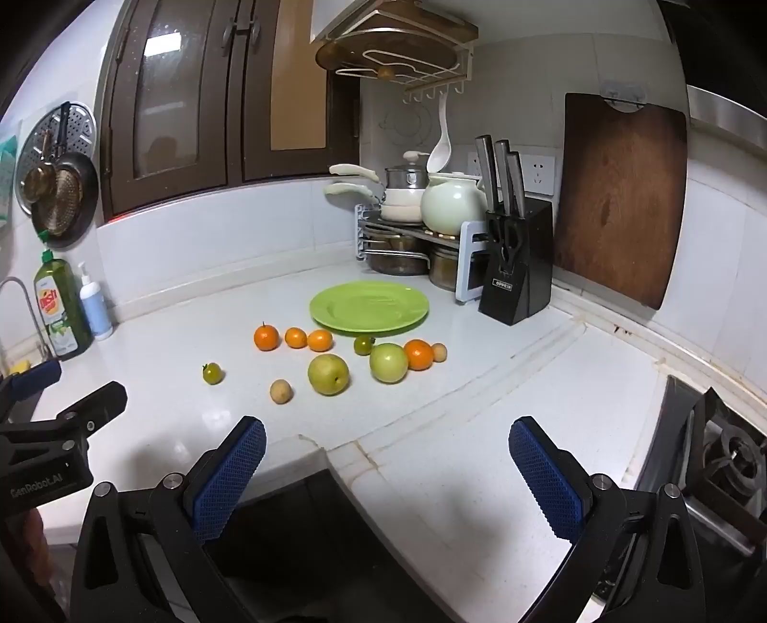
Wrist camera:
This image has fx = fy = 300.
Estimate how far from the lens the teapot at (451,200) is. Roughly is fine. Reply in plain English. The camera sees the teapot at (451,200) at a depth of 516 mm.
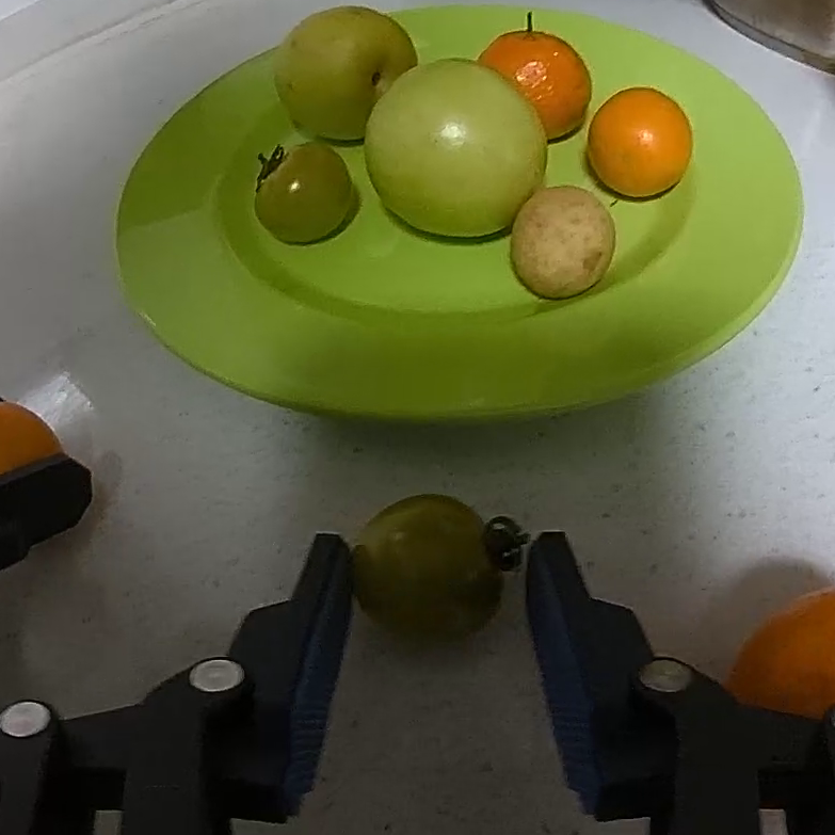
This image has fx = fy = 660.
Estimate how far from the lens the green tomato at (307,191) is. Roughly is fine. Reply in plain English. The camera sees the green tomato at (307,191) at a depth of 174 mm.
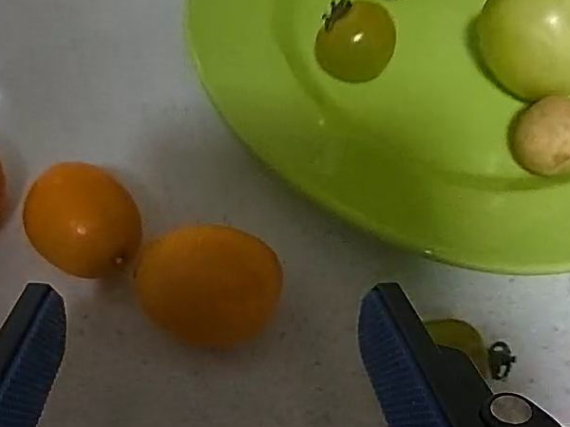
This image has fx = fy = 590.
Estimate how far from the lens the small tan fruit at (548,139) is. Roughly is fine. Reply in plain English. The camera sees the small tan fruit at (548,139) at a depth of 165 mm.
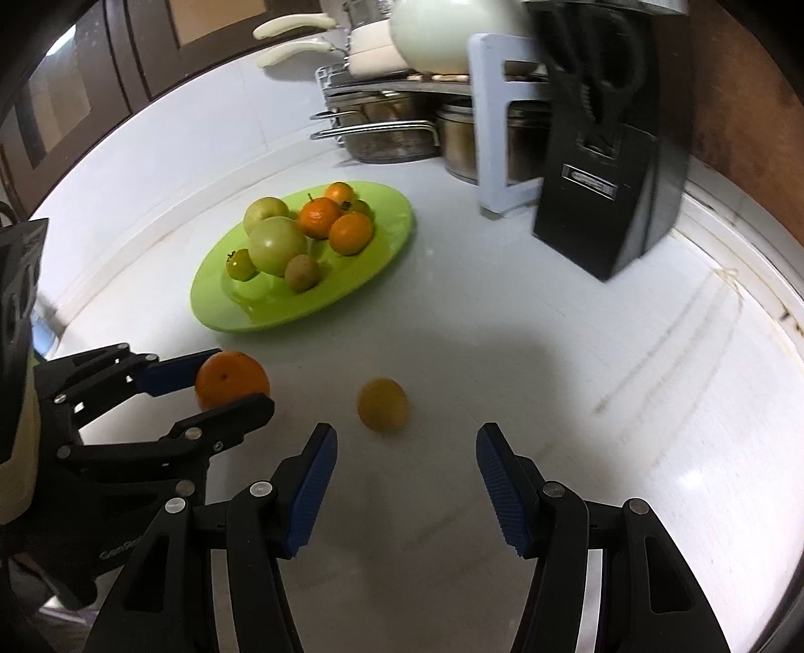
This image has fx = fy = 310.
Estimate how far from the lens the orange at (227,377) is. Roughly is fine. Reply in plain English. The camera sees the orange at (227,377) at a depth of 131 mm.
